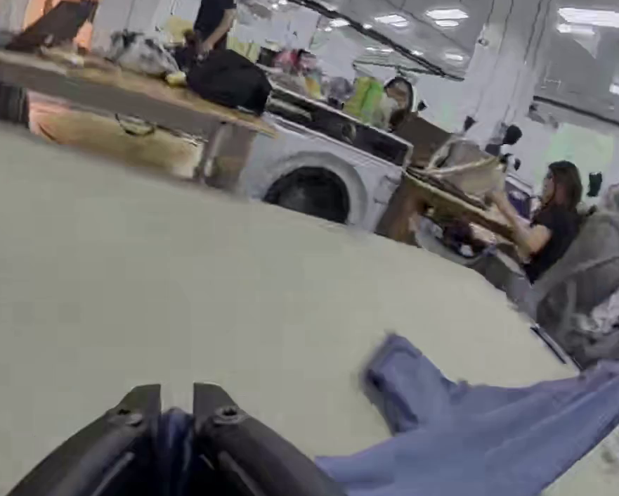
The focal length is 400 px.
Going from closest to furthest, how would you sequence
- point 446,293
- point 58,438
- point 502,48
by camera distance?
point 58,438, point 446,293, point 502,48

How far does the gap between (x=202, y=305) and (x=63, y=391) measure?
0.233 m

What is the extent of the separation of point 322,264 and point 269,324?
31.5 cm

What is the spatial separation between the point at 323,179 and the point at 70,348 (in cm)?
119.9

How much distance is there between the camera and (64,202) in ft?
1.784

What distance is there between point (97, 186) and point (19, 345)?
1.495ft

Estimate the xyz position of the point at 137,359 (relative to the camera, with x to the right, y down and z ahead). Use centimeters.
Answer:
(-15.9, 11.2, 35.2)

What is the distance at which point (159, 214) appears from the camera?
683 mm

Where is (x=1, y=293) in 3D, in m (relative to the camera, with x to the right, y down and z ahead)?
(-0.300, 0.053, 0.313)

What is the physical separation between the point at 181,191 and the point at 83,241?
0.395 m

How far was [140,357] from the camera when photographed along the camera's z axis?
357mm

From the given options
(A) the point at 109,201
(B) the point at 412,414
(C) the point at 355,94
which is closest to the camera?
(B) the point at 412,414

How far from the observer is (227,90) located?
1114 millimetres

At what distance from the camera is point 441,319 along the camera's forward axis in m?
0.858

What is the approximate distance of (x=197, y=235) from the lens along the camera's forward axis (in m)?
0.681

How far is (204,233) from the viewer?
0.697 m

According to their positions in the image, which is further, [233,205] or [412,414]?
[233,205]

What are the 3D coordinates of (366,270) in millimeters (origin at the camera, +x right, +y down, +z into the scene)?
(131, 51, 923)

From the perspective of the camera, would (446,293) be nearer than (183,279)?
No

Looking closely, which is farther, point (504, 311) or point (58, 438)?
point (504, 311)

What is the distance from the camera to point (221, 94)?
3.657ft

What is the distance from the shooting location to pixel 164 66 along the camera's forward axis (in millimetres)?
1113

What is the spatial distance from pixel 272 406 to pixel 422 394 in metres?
0.230
